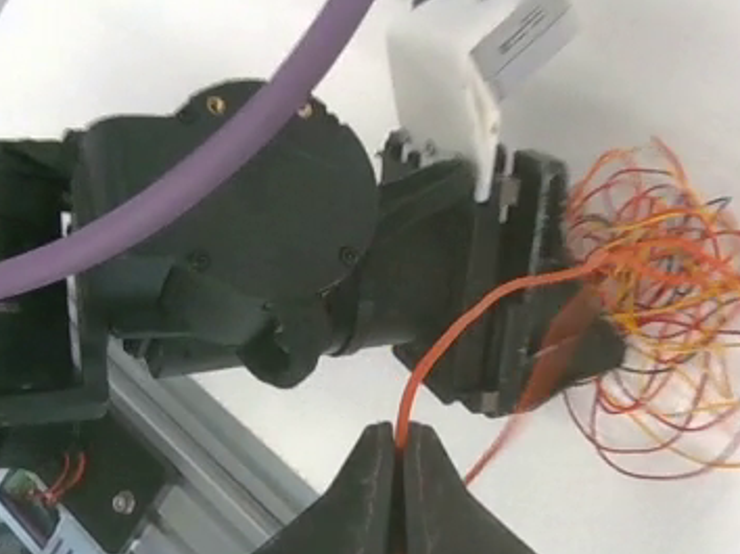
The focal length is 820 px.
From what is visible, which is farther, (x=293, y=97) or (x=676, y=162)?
(x=676, y=162)

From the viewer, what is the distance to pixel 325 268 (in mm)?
214

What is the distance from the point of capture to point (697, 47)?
0.42m

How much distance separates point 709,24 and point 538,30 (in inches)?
7.44

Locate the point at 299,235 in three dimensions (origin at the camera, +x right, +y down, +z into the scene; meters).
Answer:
(-0.017, -0.011, 0.210)

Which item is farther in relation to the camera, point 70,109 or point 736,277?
point 70,109

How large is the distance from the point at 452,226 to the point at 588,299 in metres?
0.09

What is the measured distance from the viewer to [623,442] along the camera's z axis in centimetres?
39.4

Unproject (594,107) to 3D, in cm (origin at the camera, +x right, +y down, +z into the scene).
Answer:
(12.0, -9.0, 43.6)

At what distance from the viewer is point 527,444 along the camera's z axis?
41.3 cm

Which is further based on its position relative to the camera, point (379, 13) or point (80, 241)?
point (379, 13)

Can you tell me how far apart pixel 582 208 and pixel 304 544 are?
0.37 m

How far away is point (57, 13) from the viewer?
60.6cm

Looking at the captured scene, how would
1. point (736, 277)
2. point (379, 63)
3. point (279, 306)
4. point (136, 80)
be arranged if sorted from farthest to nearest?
point (136, 80) → point (379, 63) → point (736, 277) → point (279, 306)

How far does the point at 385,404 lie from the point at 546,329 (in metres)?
0.15

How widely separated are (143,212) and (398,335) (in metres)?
0.15

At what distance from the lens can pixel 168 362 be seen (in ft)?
0.84

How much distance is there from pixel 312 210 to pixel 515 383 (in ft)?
0.44

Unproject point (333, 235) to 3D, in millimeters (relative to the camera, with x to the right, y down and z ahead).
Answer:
(-9, -11, 213)

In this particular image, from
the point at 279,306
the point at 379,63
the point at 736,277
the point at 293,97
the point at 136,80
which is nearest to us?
the point at 293,97

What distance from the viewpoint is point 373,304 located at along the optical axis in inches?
11.20

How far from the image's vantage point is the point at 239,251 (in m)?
0.21

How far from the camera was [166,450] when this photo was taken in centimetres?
50.5
